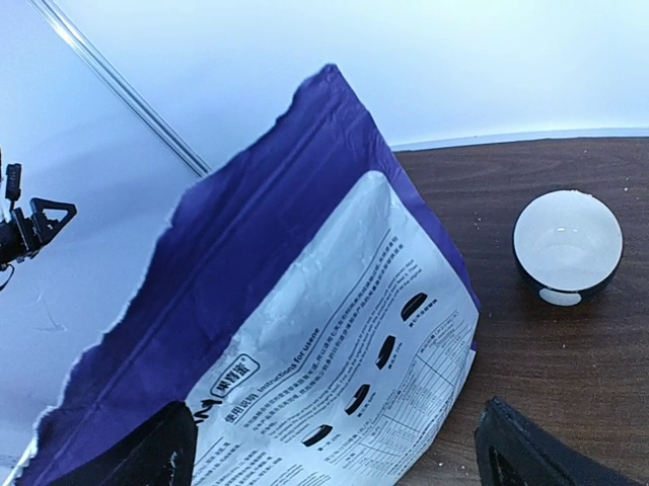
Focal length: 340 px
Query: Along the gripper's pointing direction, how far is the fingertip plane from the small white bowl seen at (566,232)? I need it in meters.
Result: 0.212 m.
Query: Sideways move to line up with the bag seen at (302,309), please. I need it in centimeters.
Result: My estimate is 1.2 cm to the left.
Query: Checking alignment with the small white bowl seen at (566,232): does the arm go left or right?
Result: Right, as far as I can tell.
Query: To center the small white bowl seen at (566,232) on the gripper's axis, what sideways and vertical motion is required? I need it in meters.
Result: Go 0.240 m to the right and 0.023 m down.
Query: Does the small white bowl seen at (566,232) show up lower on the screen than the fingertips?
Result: No.
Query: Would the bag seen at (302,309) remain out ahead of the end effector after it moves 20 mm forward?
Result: Yes.
